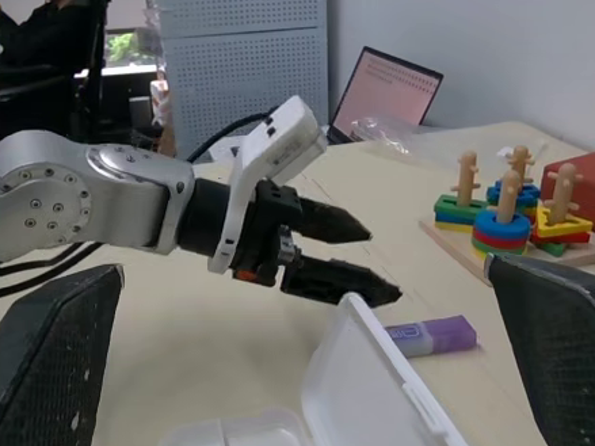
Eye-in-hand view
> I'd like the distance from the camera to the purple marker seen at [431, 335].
~40.1cm
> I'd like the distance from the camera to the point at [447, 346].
~40.2cm
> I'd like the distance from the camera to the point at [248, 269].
~33.8cm
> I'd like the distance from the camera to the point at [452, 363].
~39.7cm
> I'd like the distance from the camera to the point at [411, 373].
~24.6cm
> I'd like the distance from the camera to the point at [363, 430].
~27.7cm
